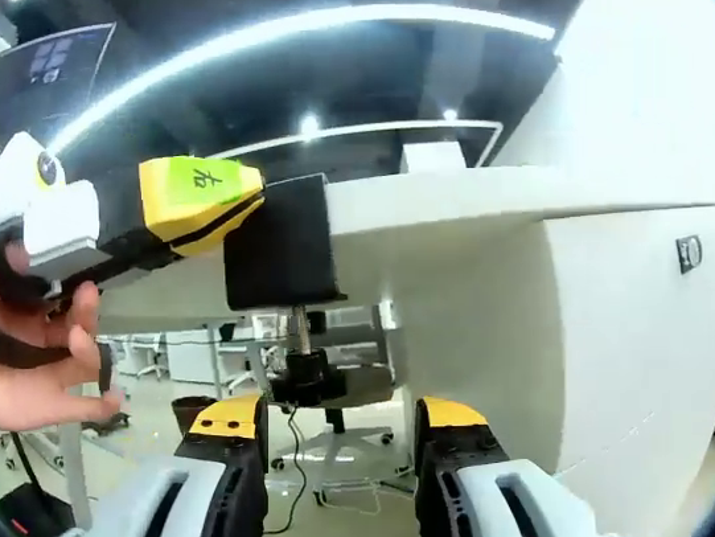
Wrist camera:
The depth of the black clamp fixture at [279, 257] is 0.11 m.
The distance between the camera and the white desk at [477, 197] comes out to 0.11 m.
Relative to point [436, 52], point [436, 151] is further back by 1.13 m.
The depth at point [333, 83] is 2.36 m.
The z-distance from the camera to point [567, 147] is 1.90 m.
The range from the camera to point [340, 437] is 1.01 m.
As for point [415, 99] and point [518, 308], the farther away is point [415, 99].
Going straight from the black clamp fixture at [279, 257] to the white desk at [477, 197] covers 0.09 m.
